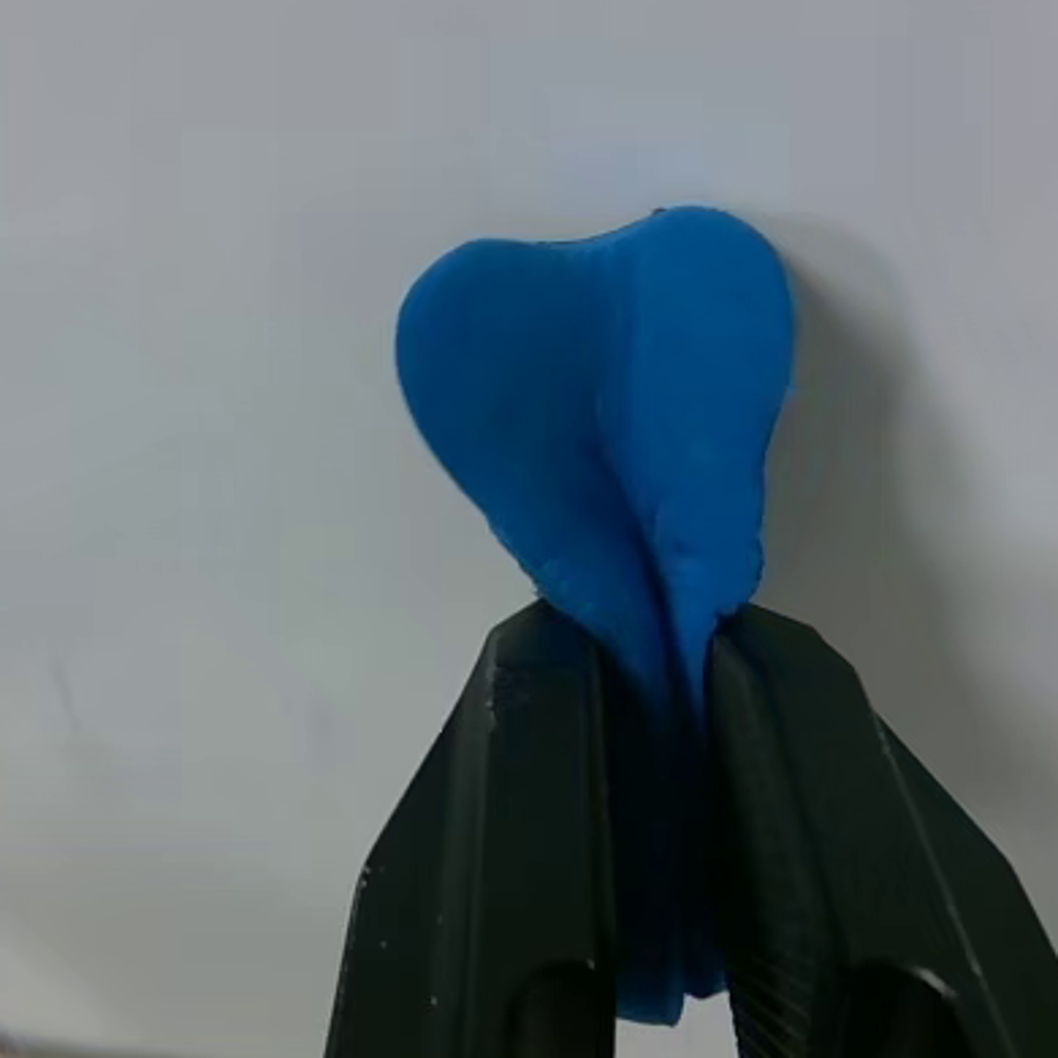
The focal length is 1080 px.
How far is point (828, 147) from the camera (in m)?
0.092
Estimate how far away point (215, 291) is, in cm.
11.2
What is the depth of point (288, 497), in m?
0.124
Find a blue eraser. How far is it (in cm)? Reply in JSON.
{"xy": [592, 381], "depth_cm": 9.2}
